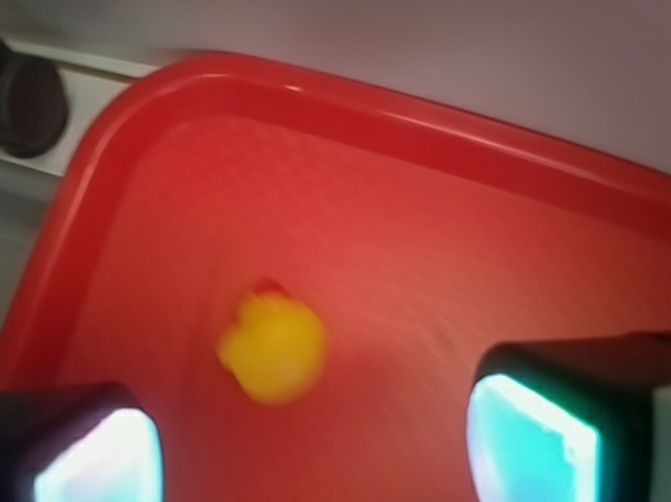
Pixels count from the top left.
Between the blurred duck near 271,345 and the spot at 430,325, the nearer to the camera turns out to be the blurred duck near 271,345.
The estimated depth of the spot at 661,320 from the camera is 16.2 centimetres.
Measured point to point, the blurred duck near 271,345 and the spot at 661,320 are 15.2 centimetres apart.
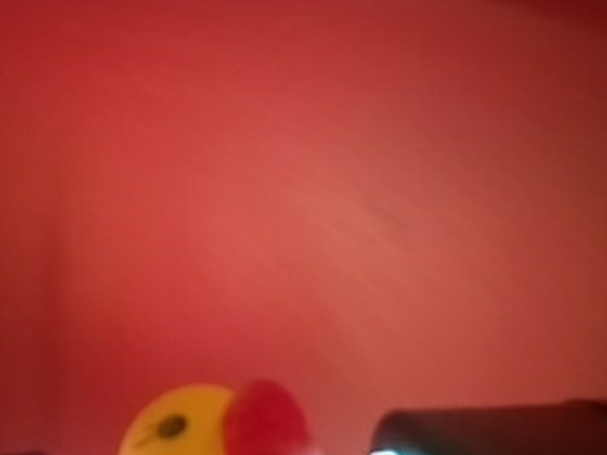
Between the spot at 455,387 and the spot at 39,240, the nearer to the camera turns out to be the spot at 39,240.
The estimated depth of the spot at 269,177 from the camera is 14.1 centimetres.
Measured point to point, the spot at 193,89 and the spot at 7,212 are 5.7 centimetres apart.
